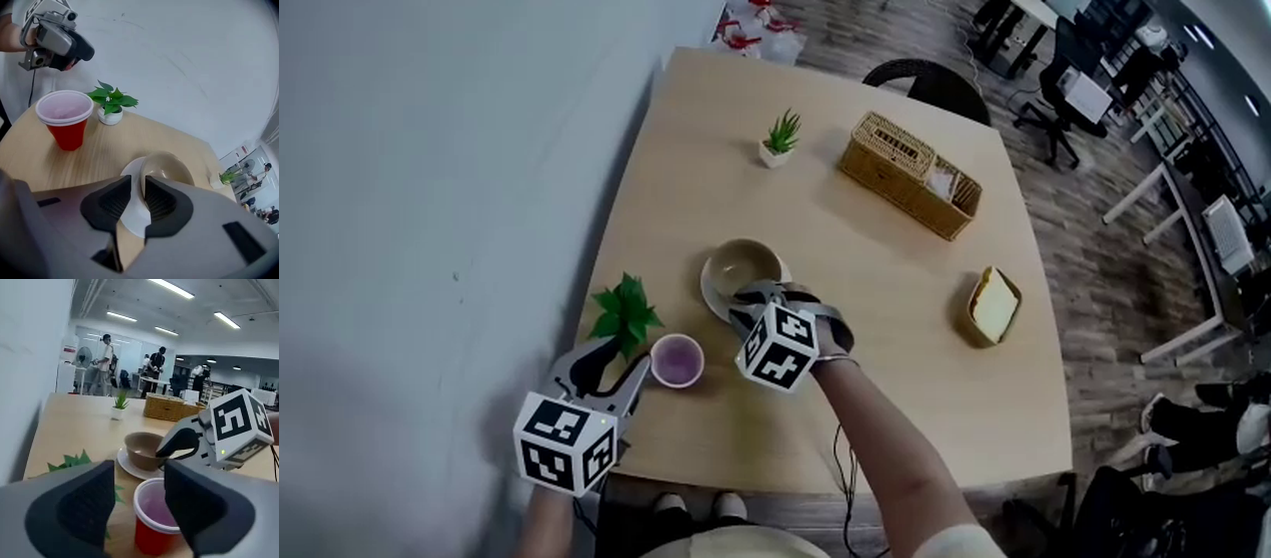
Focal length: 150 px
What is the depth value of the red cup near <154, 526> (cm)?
13.3
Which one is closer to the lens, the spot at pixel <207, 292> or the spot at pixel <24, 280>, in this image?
spot at pixel <24, 280>
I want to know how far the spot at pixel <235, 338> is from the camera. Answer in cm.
400.1
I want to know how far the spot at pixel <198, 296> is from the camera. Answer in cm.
323.3
